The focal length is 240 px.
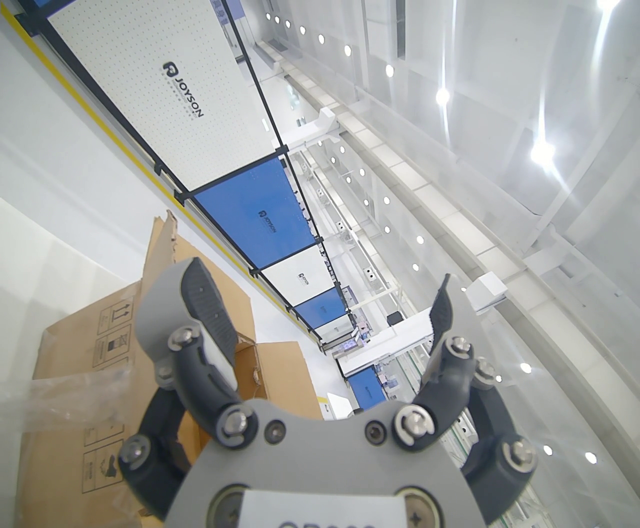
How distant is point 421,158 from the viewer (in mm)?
5909

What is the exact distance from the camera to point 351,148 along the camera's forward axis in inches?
296.22

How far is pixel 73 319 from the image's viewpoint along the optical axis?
275mm

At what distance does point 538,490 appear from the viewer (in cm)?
465.5

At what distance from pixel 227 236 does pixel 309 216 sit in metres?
1.076

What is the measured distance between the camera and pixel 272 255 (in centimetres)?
347.2

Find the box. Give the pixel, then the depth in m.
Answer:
(96, 349), 0.243 m

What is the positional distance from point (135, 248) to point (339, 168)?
7.666 meters

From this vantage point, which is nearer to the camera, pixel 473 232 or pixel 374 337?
pixel 473 232

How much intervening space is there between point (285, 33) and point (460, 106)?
7294 mm

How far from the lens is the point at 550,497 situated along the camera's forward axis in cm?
450.6

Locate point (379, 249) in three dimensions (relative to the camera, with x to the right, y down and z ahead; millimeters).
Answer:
(1738, -473, 7805)

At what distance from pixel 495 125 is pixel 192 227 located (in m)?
5.124

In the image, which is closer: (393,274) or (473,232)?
(473,232)

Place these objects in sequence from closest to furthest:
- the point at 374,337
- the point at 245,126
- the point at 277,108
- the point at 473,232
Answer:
the point at 245,126
the point at 473,232
the point at 374,337
the point at 277,108

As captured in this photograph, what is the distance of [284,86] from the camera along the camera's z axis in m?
7.561

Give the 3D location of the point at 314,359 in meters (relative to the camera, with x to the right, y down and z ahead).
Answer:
(-0.229, 1.872, 4.678)

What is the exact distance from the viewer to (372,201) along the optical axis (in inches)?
305.08
